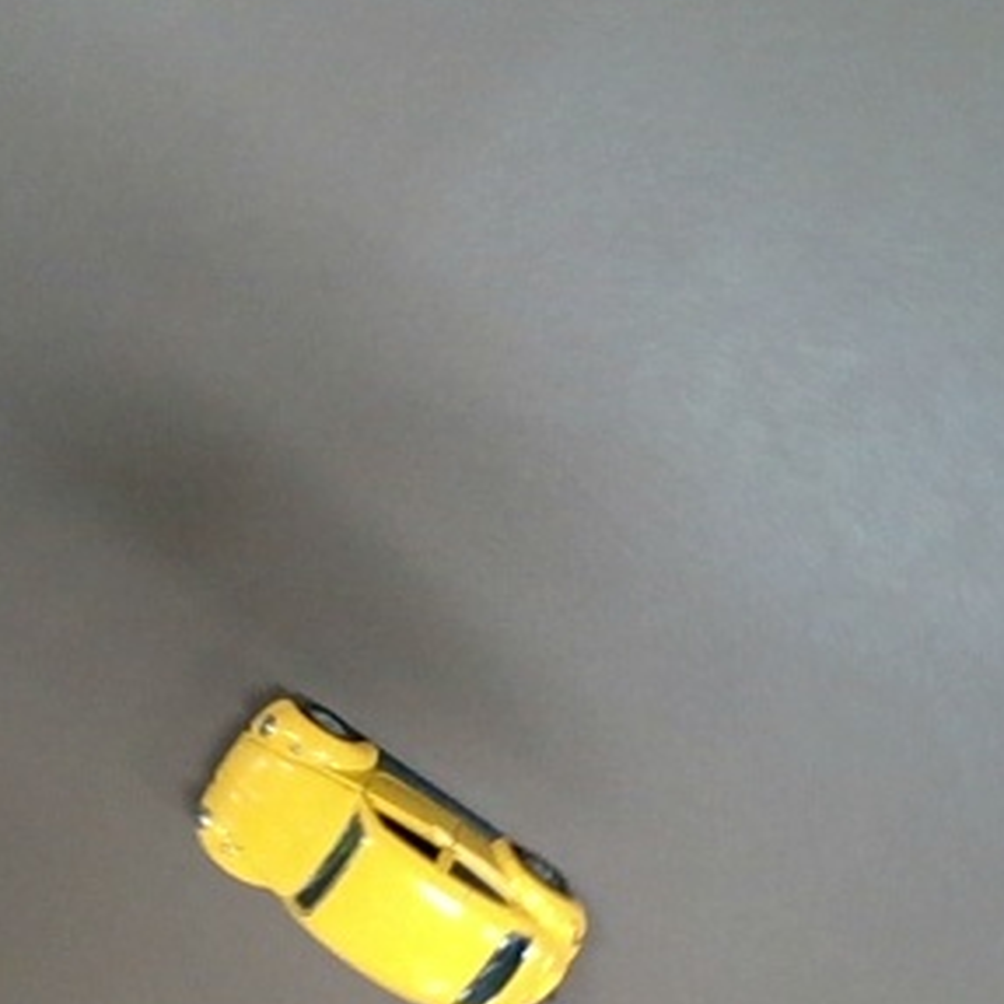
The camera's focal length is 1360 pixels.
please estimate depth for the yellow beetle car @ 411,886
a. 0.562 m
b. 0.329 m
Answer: b
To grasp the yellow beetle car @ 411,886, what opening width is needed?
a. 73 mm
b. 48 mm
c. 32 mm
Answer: b
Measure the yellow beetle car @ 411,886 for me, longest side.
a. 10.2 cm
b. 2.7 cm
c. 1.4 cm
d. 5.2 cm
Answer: a
